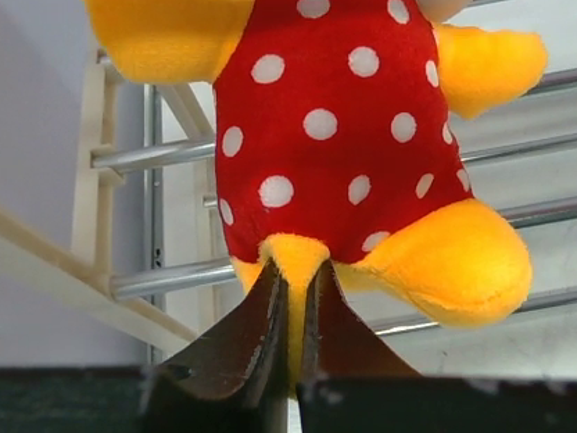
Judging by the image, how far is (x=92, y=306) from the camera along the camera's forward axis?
0.711ft

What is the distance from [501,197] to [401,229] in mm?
292

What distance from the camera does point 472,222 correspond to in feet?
0.47

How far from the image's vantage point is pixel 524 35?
0.529ft

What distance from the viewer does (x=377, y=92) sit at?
13.4 centimetres

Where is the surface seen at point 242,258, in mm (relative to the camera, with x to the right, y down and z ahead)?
(-12, 11, 141)

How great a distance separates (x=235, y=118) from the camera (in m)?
0.14

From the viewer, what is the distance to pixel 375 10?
0.14 meters

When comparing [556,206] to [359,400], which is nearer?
[359,400]

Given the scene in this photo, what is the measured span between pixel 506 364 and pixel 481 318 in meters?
0.25

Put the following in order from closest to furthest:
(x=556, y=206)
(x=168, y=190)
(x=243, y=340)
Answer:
(x=243, y=340) < (x=556, y=206) < (x=168, y=190)

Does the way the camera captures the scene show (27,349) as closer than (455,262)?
No

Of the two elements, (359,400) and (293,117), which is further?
(293,117)

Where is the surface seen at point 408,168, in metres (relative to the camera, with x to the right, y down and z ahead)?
(0.031, -0.012, 0.140)

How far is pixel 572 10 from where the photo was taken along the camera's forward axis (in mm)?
462

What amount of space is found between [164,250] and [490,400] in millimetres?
422

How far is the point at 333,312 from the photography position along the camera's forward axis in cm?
10.2

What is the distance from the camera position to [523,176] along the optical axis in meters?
0.41

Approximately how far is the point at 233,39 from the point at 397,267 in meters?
0.07

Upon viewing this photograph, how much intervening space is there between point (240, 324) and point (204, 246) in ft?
1.00

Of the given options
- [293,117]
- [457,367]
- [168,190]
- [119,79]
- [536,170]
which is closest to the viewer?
[293,117]

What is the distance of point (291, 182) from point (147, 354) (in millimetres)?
319

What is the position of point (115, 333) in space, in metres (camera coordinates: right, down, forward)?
(-0.118, 0.081, 0.385)
